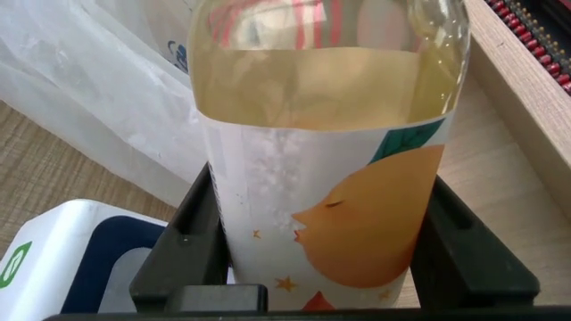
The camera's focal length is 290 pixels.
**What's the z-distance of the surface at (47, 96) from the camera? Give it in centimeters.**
approximately 14.9 centimeters

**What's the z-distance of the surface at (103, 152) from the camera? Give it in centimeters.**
approximately 17.0 centimeters

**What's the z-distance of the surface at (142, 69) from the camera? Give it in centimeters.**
approximately 14.0 centimeters

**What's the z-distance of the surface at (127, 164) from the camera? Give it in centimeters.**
approximately 17.6 centimeters

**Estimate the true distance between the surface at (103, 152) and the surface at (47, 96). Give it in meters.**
approximately 0.039 meters

